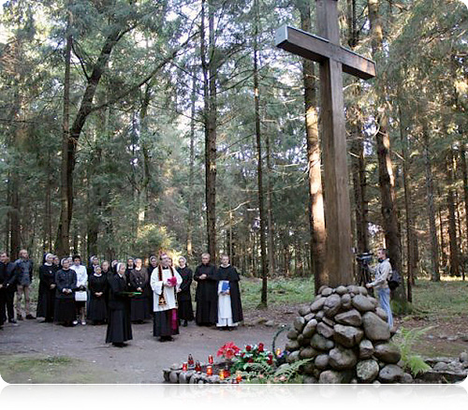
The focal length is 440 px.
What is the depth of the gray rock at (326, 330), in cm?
513.7
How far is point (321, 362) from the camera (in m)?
5.02
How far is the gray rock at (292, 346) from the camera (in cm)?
554.5
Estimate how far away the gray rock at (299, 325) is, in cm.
549.6
